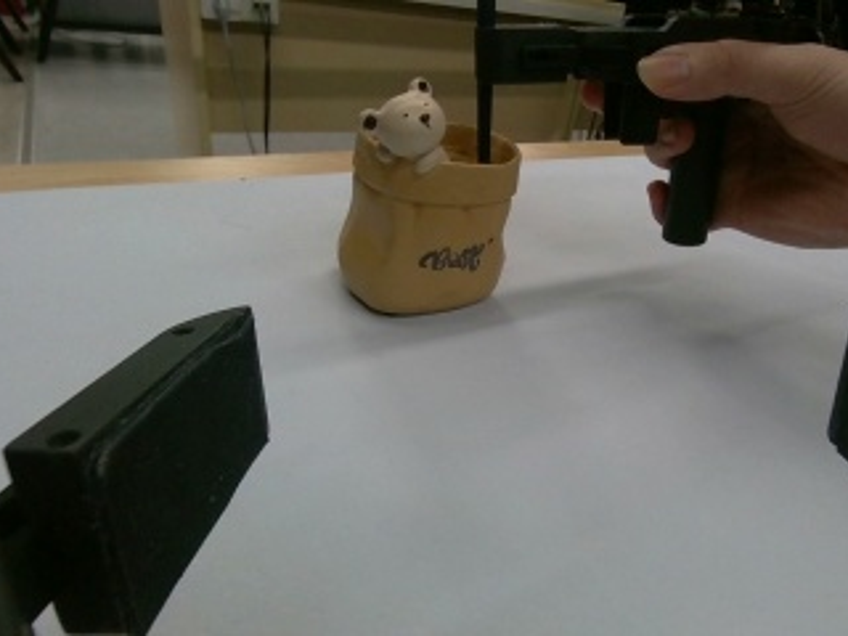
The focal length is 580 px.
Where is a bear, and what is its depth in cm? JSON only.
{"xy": [406, 125], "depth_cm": 22.6}
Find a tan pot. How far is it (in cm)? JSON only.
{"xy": [422, 226], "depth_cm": 25.5}
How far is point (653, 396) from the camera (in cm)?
26.0
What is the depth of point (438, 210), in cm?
25.3
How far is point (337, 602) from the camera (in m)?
0.159
